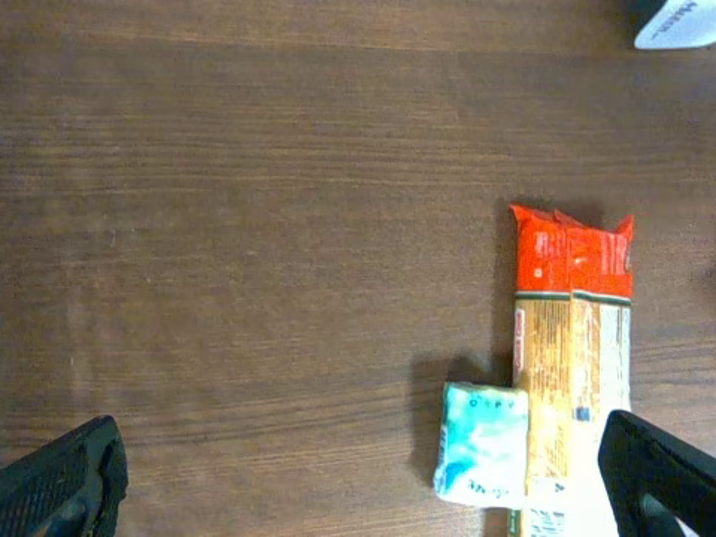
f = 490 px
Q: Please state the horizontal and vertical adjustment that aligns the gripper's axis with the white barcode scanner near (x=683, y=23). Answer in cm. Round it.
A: Right: 25 centimeters, up: 8 centimeters.
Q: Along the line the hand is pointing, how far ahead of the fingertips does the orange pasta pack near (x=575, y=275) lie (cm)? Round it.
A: 23 centimeters.
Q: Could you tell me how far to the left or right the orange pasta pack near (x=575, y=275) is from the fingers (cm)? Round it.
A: Right: 14 centimeters.
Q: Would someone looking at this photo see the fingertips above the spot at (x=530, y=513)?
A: Yes.
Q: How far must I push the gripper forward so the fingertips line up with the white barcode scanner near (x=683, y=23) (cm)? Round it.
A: 35 centimeters.
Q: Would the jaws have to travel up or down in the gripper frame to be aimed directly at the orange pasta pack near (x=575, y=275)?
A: Down.
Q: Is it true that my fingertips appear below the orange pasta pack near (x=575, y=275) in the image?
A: Yes.
